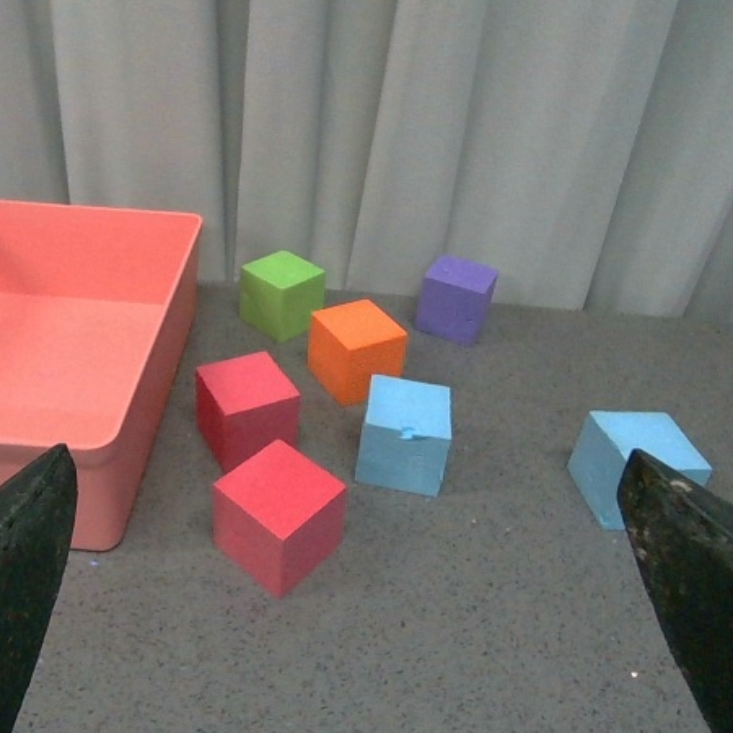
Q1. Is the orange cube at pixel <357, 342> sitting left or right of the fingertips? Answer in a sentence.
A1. Relative to the end effector, the orange cube at pixel <357, 342> falls on the right.

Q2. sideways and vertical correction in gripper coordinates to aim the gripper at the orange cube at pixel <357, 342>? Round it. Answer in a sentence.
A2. To center the orange cube at pixel <357, 342> on the tool axis, the gripper moves 5 centimetres right and 19 centimetres down.

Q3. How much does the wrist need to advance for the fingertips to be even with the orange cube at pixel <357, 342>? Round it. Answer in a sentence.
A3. Only counting the approach direction, the orange cube at pixel <357, 342> is forward of the fingertip plane by 38 centimetres.

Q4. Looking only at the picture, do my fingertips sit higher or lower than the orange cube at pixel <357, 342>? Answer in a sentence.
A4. The fingertips are lower in the picture.

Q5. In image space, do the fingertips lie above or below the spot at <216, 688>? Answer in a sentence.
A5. In the picture, the fingertips are above the spot at <216, 688>.

